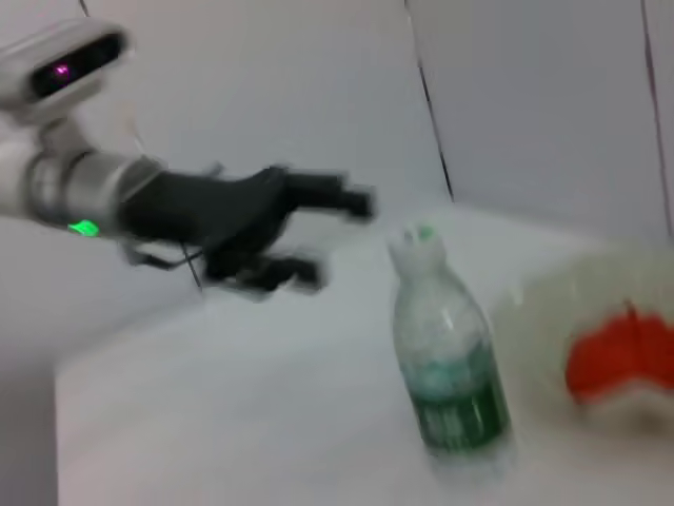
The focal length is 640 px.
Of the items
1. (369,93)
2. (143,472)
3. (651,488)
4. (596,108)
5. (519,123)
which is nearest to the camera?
(651,488)

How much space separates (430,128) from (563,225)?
1.025 feet

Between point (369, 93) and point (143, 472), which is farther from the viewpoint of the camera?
point (369, 93)

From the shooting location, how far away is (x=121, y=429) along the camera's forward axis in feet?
1.887

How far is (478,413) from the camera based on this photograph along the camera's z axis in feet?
1.299

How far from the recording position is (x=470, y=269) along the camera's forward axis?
2.165ft

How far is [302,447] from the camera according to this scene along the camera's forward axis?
47.9 centimetres

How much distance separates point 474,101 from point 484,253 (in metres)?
0.239

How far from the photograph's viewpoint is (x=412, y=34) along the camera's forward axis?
881 millimetres

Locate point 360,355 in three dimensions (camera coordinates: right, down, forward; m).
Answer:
(0.015, 0.090, 0.570)

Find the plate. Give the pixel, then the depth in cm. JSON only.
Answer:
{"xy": [547, 306], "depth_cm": 51.5}

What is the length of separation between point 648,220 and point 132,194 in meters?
0.498

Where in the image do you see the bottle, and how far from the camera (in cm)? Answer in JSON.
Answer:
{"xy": [453, 368], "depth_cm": 37.9}

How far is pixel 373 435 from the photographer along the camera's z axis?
0.469m

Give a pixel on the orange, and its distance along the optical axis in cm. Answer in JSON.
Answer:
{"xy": [621, 353], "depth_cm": 39.4}

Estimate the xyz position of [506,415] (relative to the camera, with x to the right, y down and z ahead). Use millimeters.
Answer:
(106, 105, 420)

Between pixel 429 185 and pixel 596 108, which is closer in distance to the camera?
pixel 596 108

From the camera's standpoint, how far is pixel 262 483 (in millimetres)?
459

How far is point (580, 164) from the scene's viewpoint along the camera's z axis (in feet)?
2.271

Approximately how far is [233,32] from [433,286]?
0.550m
